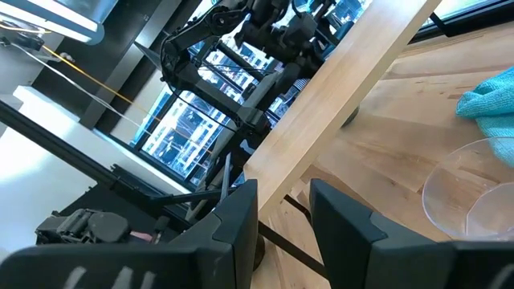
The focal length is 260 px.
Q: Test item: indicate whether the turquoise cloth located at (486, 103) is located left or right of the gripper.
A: right
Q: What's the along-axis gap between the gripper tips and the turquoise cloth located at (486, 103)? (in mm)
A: 169
